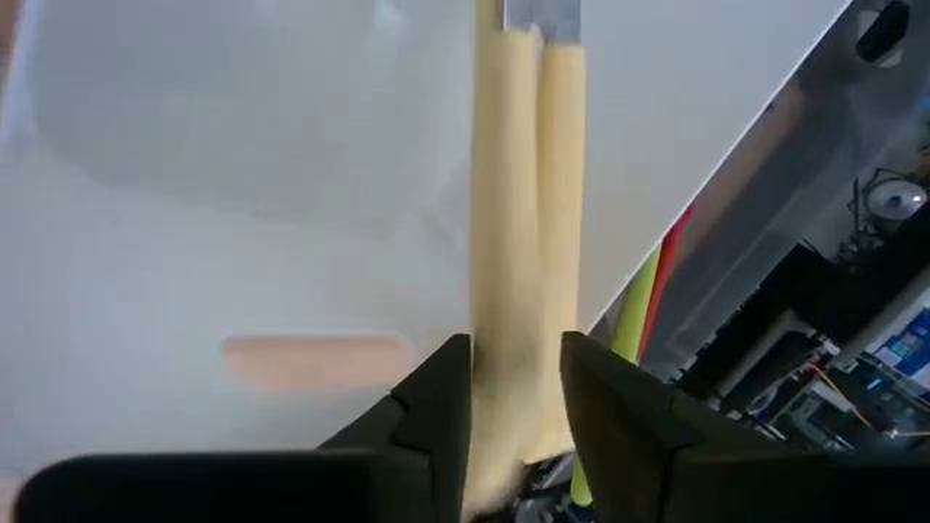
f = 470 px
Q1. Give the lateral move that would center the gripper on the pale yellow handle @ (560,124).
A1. 11 mm right.

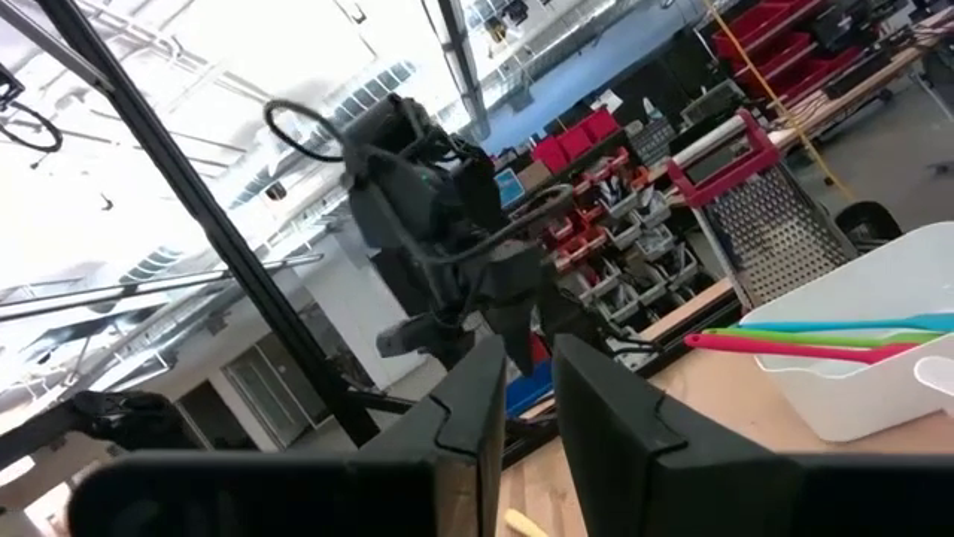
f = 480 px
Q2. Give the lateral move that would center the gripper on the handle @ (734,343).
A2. 224 mm right.

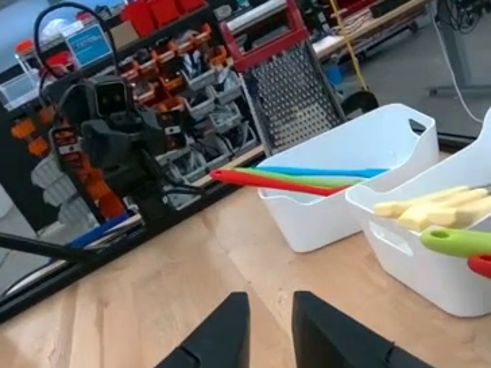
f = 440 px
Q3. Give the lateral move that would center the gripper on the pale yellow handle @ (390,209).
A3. 106 mm right.

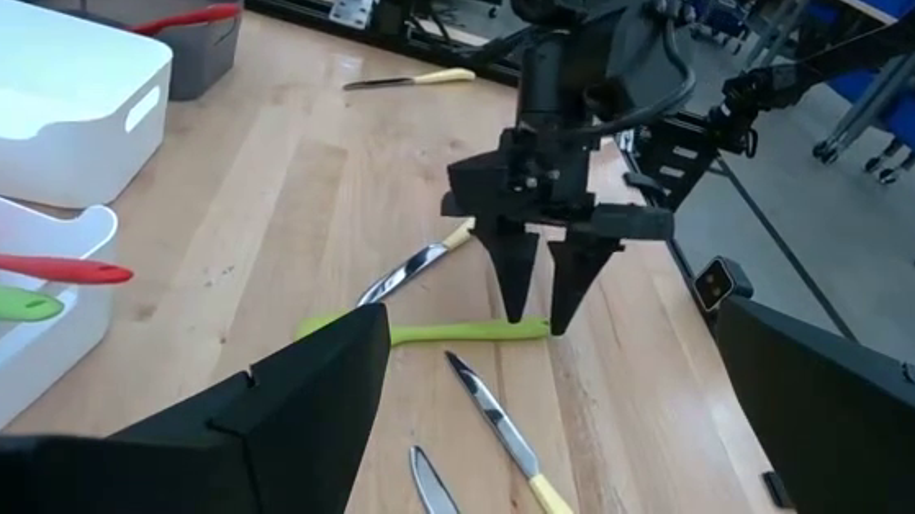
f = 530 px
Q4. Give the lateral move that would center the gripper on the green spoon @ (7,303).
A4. 203 mm left.

